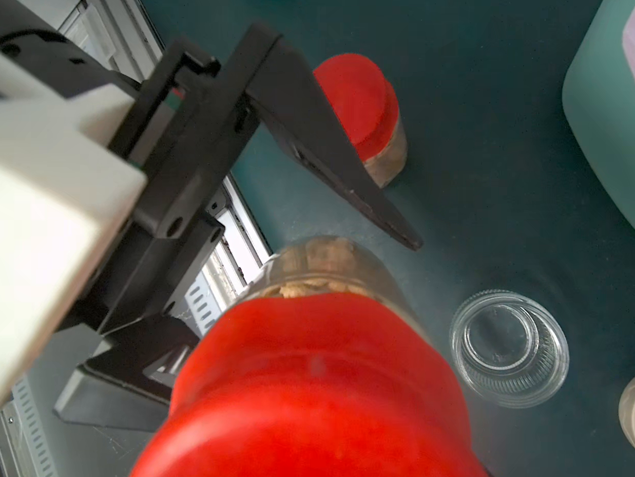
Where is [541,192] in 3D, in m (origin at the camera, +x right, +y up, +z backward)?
(0.201, 0.037, -0.322)

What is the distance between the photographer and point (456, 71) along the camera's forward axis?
357 mm

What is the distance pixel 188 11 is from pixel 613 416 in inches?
24.85

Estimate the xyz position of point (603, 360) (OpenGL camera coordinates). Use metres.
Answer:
(0.240, -0.096, -0.295)

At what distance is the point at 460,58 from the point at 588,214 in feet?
0.590

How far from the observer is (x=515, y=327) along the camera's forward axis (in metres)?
0.317

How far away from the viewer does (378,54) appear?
384 mm

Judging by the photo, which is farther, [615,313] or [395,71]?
[395,71]

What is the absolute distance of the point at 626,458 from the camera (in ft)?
0.931

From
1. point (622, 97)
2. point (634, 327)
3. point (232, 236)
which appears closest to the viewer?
point (622, 97)

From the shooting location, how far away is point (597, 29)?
24.3 cm

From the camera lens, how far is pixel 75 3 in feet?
1.741

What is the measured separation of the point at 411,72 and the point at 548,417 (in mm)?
331

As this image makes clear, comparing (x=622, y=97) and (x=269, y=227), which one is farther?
(x=269, y=227)

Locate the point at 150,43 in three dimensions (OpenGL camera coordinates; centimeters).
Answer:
(-23.2, 25.0, -48.4)

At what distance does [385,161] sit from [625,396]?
0.265 meters

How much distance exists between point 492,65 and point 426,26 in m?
0.077

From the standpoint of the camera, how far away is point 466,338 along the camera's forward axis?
1.083 ft

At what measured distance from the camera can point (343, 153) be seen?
0.110 m

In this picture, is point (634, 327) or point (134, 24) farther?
point (134, 24)

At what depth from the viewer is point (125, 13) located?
0.505 metres

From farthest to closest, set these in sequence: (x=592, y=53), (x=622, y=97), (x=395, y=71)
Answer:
(x=395, y=71), (x=592, y=53), (x=622, y=97)

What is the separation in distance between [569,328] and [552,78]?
8.22 inches
